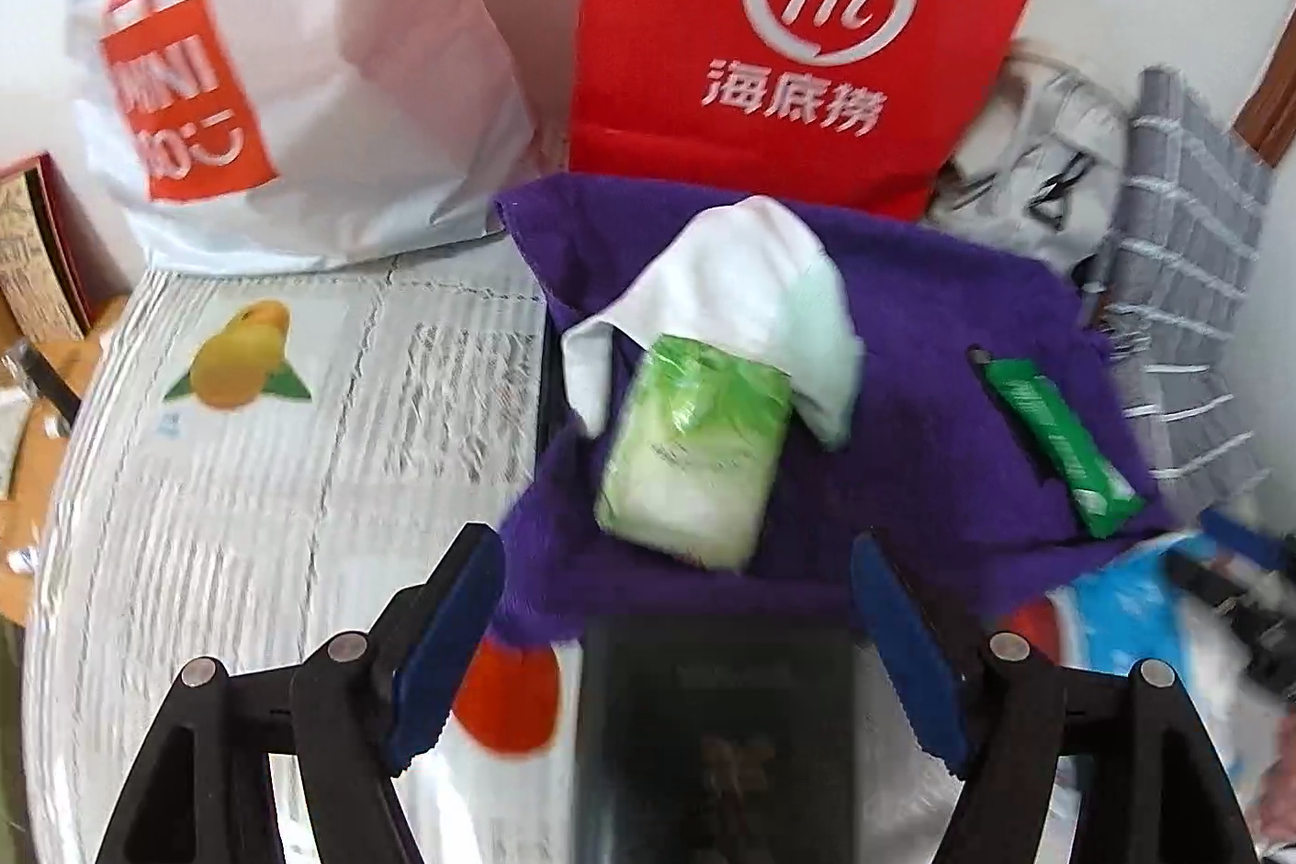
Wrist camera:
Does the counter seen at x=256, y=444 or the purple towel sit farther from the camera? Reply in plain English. I'd go with the purple towel.
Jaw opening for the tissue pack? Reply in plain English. Best guess: 5.9 centimeters.
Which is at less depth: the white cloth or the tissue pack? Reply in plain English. The tissue pack is in front.
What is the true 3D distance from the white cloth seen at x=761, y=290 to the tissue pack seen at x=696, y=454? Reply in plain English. approx 8.6 centimeters
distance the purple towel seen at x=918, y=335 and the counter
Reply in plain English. It's about 34.5 centimeters.
